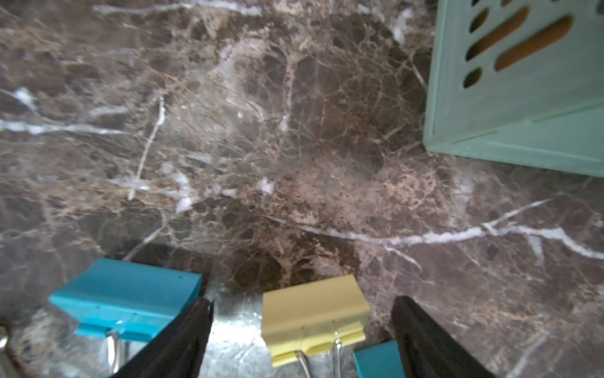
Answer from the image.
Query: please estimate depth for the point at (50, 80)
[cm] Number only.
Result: 10.4
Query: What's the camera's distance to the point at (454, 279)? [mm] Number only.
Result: 125
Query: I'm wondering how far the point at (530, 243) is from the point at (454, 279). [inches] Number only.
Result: 2.1
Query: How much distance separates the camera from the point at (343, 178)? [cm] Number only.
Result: 11.8
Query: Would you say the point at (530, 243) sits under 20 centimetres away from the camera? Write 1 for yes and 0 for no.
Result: 1
